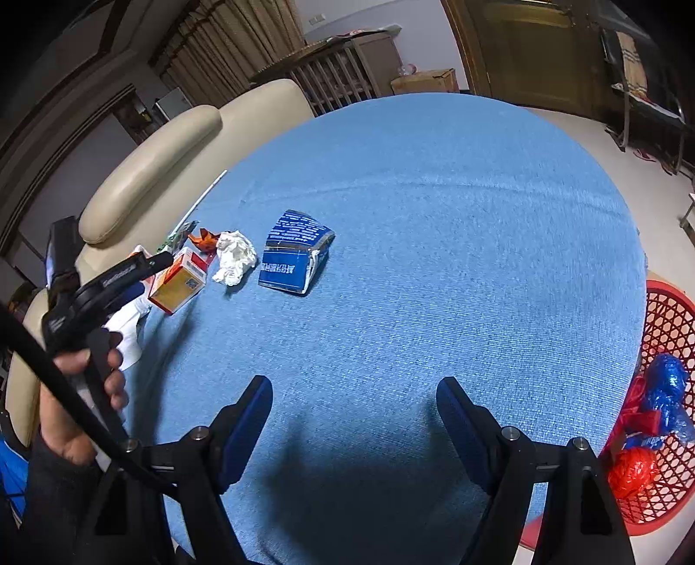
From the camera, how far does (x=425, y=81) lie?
1385 mm

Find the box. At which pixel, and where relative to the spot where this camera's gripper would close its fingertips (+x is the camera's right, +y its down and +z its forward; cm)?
(178, 283), offset (-21.9, -6.5, 15.5)

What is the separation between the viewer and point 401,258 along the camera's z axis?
8.11 inches

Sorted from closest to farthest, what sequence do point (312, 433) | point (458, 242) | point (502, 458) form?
point (502, 458) < point (312, 433) < point (458, 242)

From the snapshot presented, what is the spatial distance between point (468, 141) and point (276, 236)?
264 mm

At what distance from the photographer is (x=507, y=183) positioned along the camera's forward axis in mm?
207

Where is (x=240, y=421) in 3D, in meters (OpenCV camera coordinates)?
(-0.038, 0.039, 0.080)

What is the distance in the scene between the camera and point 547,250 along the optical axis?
15.6 centimetres

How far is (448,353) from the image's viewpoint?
0.151m

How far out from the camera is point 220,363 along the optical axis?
22.3 cm

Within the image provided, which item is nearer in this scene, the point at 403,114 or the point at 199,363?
the point at 199,363

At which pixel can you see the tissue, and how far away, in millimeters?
(234, 257), 262 millimeters

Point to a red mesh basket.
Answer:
[664,330]

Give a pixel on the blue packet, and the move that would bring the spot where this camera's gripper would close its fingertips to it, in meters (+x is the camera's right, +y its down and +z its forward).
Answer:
(295,257), offset (-0.050, -0.079, 0.097)

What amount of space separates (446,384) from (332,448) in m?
0.085

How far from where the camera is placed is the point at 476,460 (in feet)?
0.223

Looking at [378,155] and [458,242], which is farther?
[378,155]

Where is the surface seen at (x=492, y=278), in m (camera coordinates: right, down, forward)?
(0.097, -0.019, 0.165)

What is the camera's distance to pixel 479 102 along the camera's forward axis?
34.1 cm

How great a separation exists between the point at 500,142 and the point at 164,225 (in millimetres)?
751

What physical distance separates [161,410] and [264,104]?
891 mm
